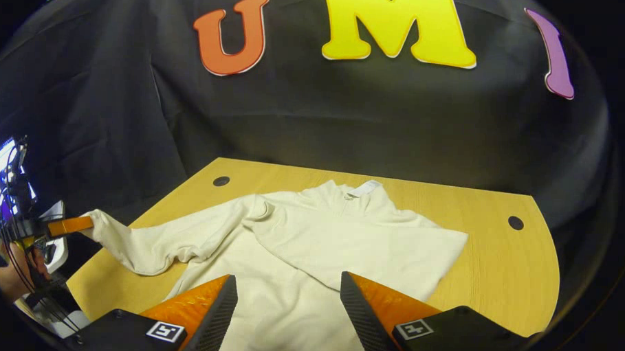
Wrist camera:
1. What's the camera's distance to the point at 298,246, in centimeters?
40.3 centimeters
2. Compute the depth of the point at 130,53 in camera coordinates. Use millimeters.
550 millimeters
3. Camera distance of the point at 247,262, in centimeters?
37.4 centimeters
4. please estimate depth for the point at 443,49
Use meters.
0.365 meters
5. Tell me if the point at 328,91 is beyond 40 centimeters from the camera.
yes
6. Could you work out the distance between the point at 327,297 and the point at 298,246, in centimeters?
13.3 centimeters
